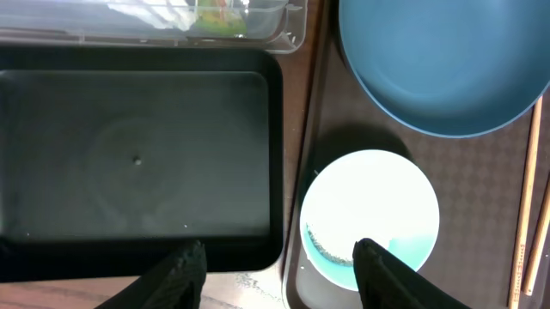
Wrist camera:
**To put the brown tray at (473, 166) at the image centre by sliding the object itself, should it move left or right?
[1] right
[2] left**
2

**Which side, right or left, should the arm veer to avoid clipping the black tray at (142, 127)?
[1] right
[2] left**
1

